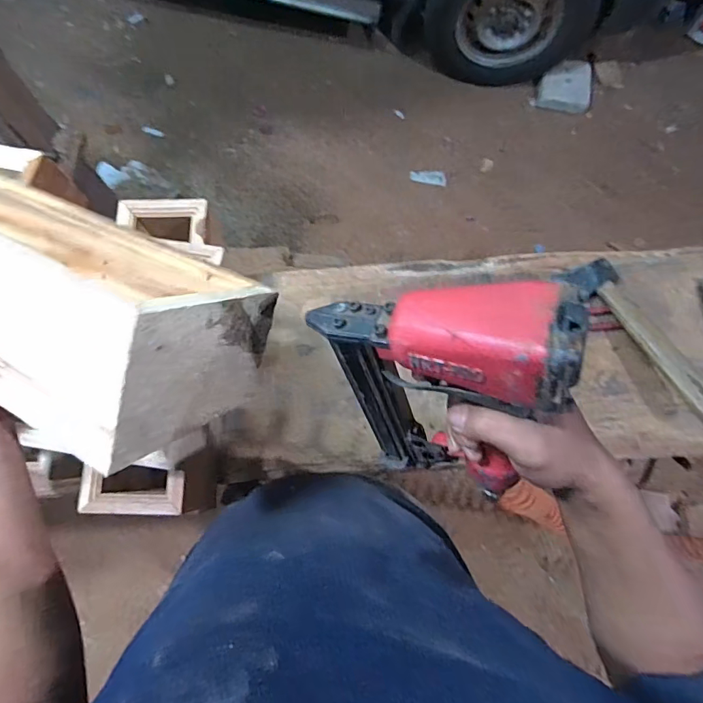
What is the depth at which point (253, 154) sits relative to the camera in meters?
2.021

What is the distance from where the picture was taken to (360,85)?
2.086 m

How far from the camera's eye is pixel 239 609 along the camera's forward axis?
0.936 ft

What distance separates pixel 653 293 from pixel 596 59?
166.9 centimetres

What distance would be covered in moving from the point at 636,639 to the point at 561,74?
2.317 meters

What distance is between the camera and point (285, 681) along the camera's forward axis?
235mm

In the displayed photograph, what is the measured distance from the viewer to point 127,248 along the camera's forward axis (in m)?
0.399

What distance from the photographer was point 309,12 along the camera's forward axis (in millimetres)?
2081

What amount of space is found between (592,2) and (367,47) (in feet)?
2.880

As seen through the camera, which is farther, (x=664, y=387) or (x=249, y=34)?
(x=249, y=34)

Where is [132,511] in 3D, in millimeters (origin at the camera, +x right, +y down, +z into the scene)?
(-317, 230, 668)

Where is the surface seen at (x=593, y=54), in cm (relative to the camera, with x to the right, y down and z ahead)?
(104.6, -129.2, 207.5)

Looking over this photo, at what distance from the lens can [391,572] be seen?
32.7 cm

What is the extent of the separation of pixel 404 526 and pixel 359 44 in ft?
7.365

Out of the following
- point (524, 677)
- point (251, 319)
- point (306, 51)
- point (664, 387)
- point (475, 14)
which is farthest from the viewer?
point (306, 51)

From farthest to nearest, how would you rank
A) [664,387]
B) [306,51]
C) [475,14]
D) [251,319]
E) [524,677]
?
[306,51] → [475,14] → [664,387] → [251,319] → [524,677]

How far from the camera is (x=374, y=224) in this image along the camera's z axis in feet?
6.374

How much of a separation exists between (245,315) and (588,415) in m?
0.784

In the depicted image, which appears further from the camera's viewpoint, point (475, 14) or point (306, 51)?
point (306, 51)

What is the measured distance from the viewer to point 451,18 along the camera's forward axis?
6.123 ft

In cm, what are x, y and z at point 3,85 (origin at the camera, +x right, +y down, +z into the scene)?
(-81.6, -62.3, 104.1)

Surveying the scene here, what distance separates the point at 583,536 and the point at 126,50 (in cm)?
251.6

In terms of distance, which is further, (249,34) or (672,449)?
(249,34)
